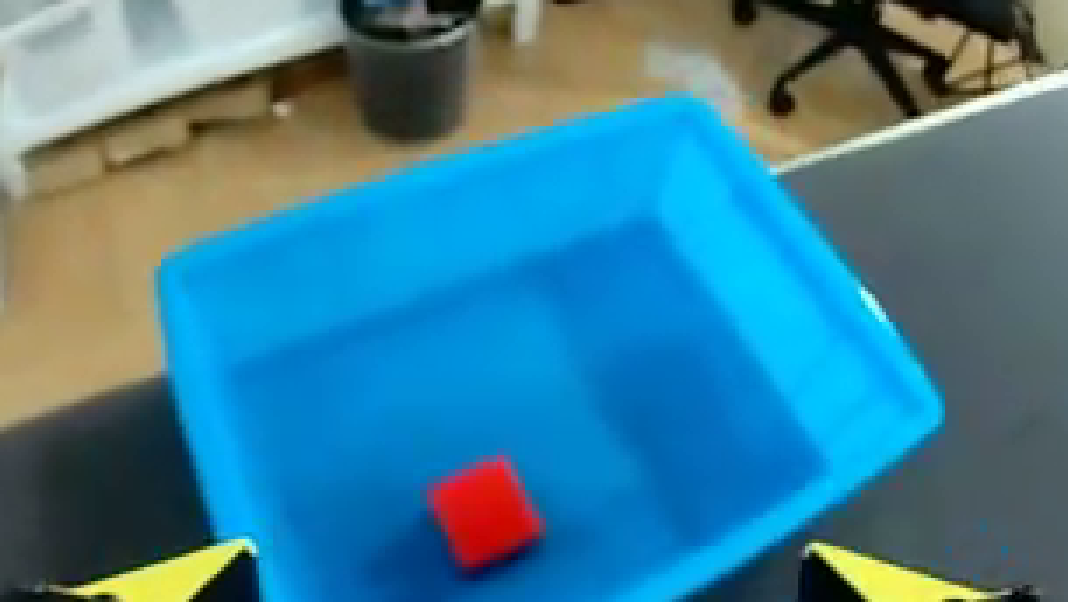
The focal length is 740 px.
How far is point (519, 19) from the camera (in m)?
1.503
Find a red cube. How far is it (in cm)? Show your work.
Position in the image: (484, 512)
Edge pixels: (447, 534), (525, 494)
Size in the image = sqrt((525 - 447)^2 + (534 - 494)^2) = 88 px
Actual size: about 2.9 cm
Distance = focal length * actual size / size in the image = 740 * 2.9 / 88 = 24.4 cm
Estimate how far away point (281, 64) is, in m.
1.392
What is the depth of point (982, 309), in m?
0.346
